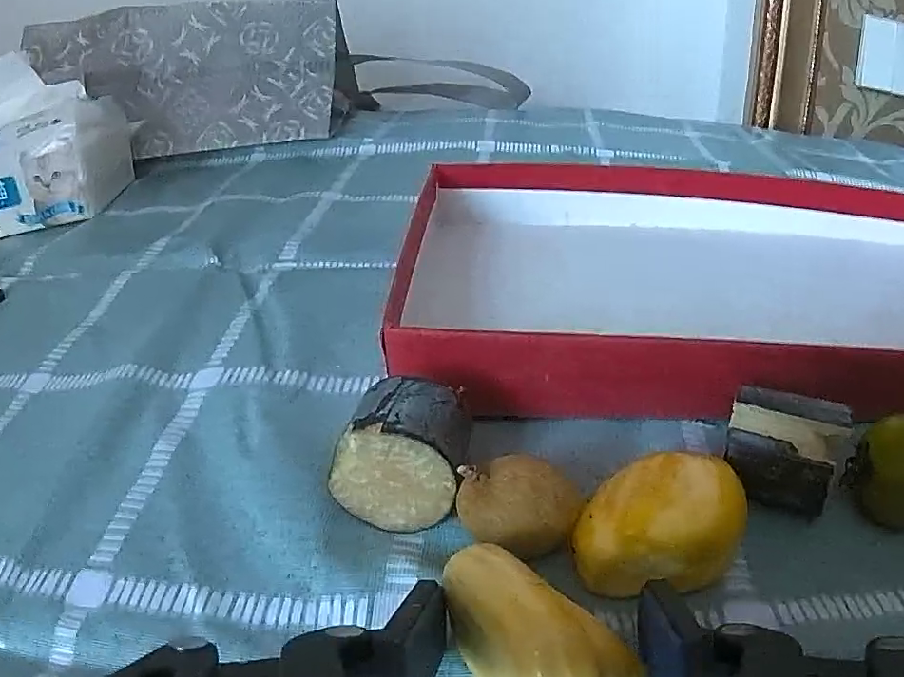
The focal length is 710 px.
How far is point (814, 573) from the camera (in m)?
0.188
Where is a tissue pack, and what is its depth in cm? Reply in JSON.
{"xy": [27, 162], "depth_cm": 36.1}
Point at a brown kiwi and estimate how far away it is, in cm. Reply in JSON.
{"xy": [518, 504], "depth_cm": 17.9}
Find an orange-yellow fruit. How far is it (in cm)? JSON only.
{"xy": [661, 523], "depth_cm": 17.2}
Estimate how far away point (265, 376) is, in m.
0.255
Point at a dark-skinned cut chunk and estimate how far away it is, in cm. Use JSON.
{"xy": [402, 454], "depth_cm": 18.2}
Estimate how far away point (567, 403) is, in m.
0.234
